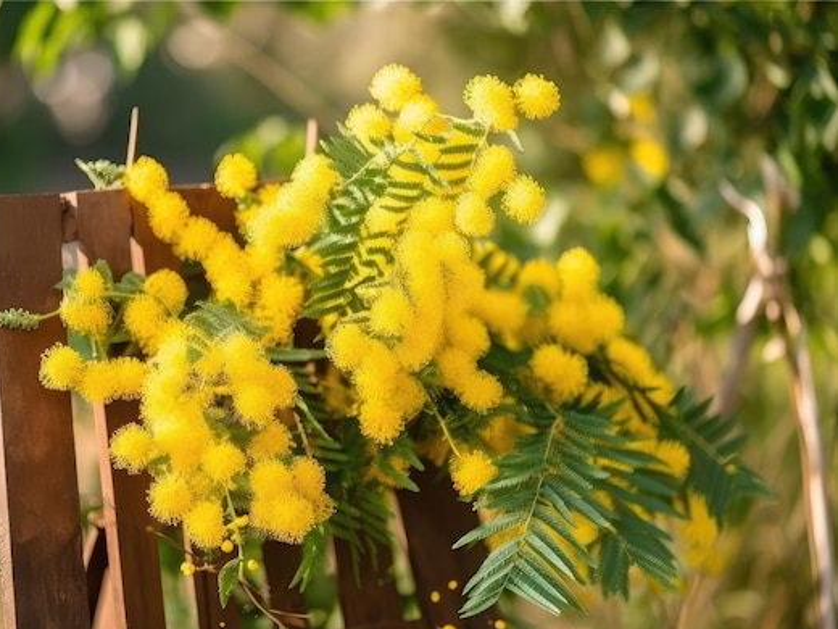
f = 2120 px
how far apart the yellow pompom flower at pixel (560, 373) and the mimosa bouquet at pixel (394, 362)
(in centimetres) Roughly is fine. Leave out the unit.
7

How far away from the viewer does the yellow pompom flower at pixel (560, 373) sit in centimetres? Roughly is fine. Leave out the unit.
61

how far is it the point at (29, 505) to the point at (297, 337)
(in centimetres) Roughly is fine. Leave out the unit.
9

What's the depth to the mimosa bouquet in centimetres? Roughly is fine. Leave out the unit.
57

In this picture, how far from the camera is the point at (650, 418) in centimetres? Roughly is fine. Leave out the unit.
63

